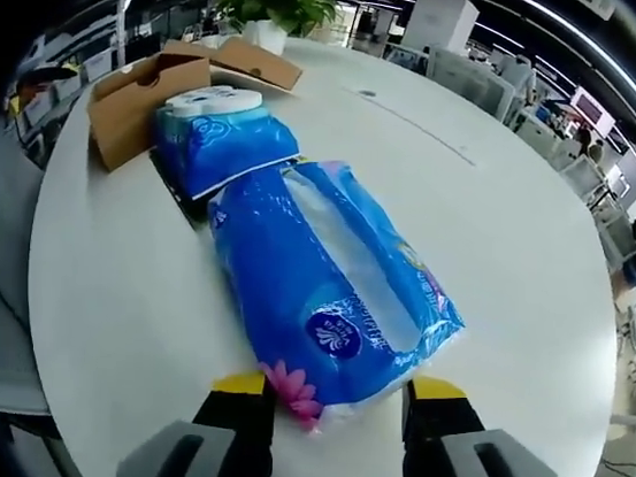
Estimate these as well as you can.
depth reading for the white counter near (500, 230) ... 221 millimetres
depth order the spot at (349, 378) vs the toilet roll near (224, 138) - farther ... the toilet roll near (224, 138)
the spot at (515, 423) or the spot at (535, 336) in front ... the spot at (515, 423)
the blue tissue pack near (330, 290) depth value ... 87 millimetres
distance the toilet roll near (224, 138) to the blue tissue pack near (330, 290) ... 129 millimetres
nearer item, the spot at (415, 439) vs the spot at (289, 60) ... the spot at (415, 439)
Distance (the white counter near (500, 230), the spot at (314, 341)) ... 258 millimetres
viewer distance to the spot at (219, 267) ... 152 millimetres
